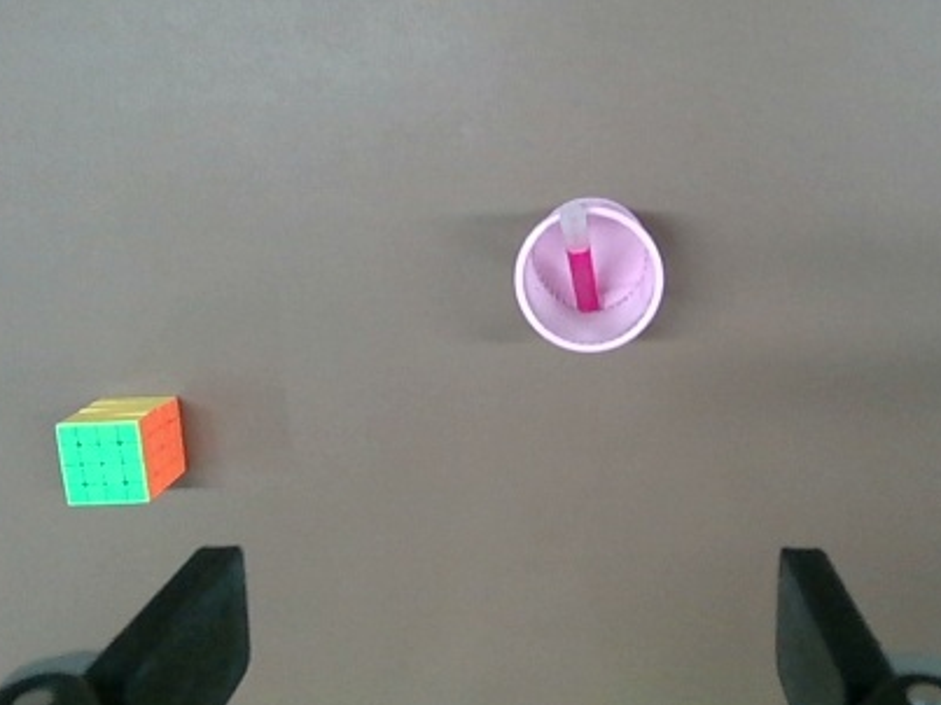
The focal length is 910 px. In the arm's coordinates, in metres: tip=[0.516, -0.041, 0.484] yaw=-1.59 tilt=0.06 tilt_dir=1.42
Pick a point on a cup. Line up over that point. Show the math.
Cup: at (622, 323)
Where the gripper would land: (592, 302)
Error right in the image: about 0.019 m
Error up in the image: about -0.010 m
Image right, in the arm's axes = (cos(yaw), sin(yaw)) = (cos(-1.59), sin(-1.59)) = (-0.019, -1.000)
Image up, in the arm's axes = (-sin(yaw), cos(yaw)) = (1.000, -0.019)
Move = error right * image right + error up * image up = 0.019 * (-0.019, -1.000) + (-0.010) * (1.000, -0.019) = (-0.010, -0.019) m
Goal = tip + move = (0.516, -0.041) + (-0.010, -0.019) = (0.506, -0.060) m
Distance to move = sqrt((-0.010)^2 + (-0.019)^2) = 0.021 m
Lined up already (within 0.02 m)? 0.021 >= 0.02, so no
